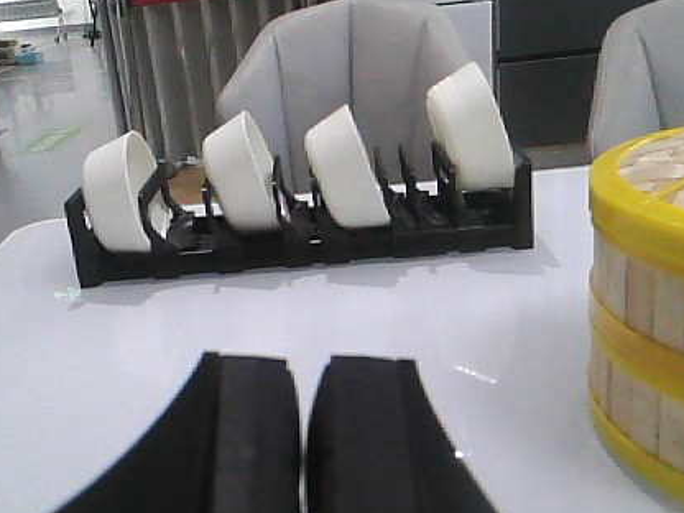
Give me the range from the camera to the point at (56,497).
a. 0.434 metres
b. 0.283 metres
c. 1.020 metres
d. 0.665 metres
a.

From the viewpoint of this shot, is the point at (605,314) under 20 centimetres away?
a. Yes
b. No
b.

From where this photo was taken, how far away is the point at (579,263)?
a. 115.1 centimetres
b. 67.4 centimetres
b.

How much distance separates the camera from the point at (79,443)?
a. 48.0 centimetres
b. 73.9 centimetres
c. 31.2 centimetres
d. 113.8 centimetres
a.

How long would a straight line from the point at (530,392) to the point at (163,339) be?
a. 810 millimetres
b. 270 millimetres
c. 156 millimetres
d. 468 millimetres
b.

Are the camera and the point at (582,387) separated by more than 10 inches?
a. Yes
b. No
a.

